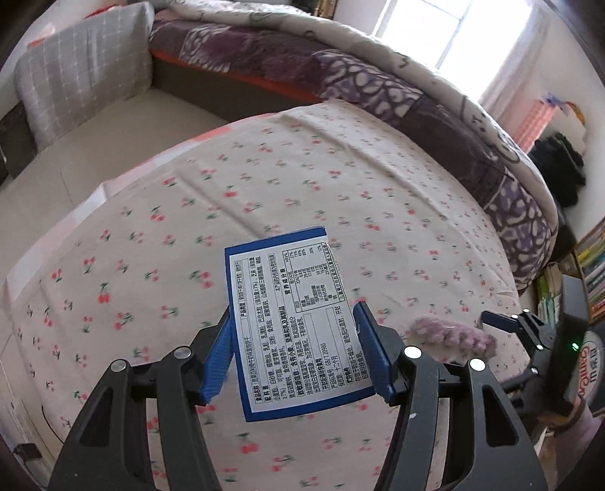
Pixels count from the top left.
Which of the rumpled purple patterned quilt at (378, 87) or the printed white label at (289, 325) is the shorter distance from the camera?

The printed white label.

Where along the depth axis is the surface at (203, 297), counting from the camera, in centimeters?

16.2 centimeters.

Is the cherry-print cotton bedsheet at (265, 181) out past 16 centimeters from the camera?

Yes.

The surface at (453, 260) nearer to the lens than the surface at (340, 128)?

Yes.

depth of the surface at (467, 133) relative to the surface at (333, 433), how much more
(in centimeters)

23.4 centimeters.

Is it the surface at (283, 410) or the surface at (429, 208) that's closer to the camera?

The surface at (283, 410).

